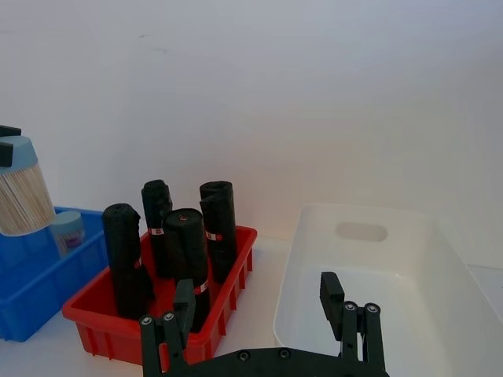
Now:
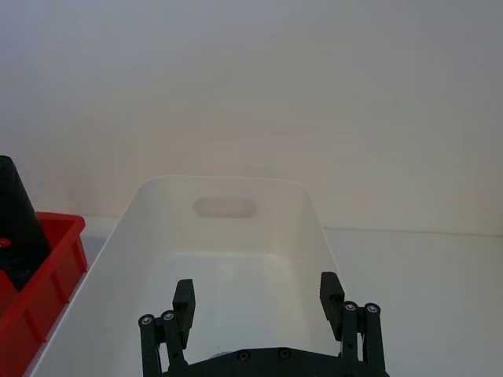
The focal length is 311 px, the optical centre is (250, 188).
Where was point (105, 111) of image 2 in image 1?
[272, 155]
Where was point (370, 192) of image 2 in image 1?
[493, 230]
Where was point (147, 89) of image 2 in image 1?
[305, 141]
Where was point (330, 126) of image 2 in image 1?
[453, 171]
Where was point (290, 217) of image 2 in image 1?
[418, 242]
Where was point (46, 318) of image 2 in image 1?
[237, 294]
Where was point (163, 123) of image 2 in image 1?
[313, 165]
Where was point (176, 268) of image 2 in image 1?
[319, 276]
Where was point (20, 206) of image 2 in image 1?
[231, 214]
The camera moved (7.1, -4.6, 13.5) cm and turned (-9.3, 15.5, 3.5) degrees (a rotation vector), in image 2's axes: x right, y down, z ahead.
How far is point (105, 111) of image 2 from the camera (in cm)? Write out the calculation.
In image 1: (272, 155)
Lens distortion: small
With the camera's turn undone = (272, 155) rotated by (9.3, -15.5, -3.5) degrees = (182, 102)
Shift in x = 182 - 105 = 77 px
Pixels from centre = 182 - 250 = -68 px
Depth = (focal length * move right - pixels from centre * move ahead) / shift = (311 * 7.1 - (-68) * 13.5) / 77 = (2208.1 - (-918)) / 77 = 3126.1 / 77 = 40.6 cm
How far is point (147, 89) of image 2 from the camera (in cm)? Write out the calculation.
In image 1: (305, 141)
Lens distortion: small
With the camera's turn undone = (305, 141) rotated by (9.3, -15.5, -3.5) degrees = (216, 87)
Shift in x = 216 - 147 = 69 px
Pixels from centre = 216 - 250 = -34 px
Depth = (focal length * move right - pixels from centre * move ahead) / shift = (311 * 7.1 - (-34) * 13.5) / 69 = (2208.1 - (-459)) / 69 = 2667.1 / 69 = 38.7 cm
